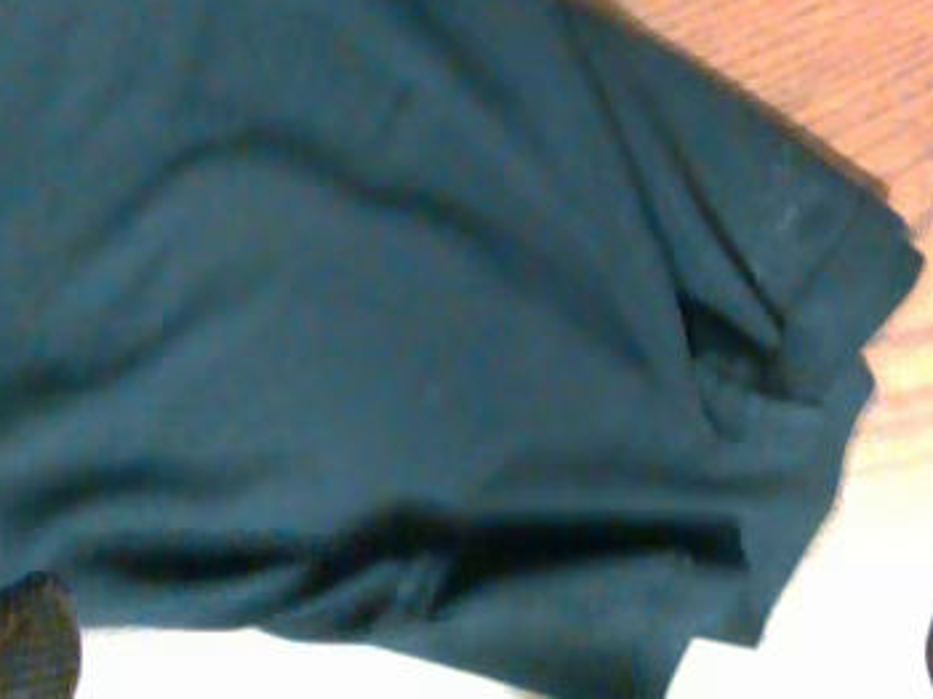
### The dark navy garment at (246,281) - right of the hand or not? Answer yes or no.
no

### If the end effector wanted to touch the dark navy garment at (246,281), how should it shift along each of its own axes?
left 9.2 cm / down 4.5 cm / forward 21.8 cm

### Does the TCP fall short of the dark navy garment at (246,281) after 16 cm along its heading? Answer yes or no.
yes

